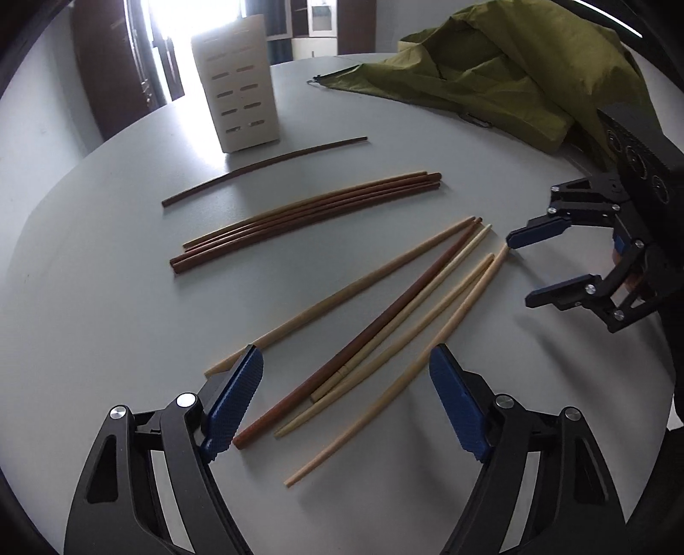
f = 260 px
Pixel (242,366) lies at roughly 4 inches from the camera.
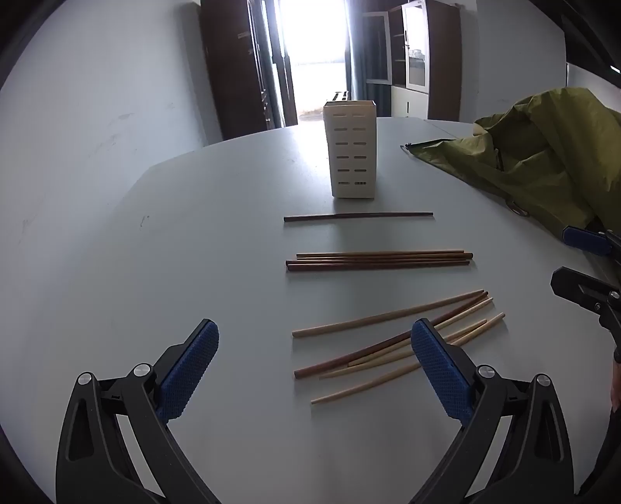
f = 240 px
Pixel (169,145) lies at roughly 43 inches from the camera.
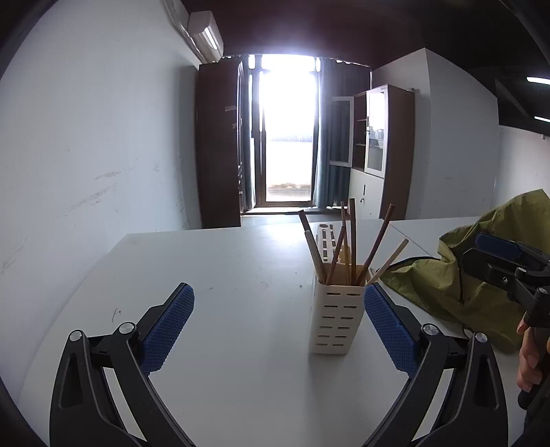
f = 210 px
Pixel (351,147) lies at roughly 106 inches from the camera.
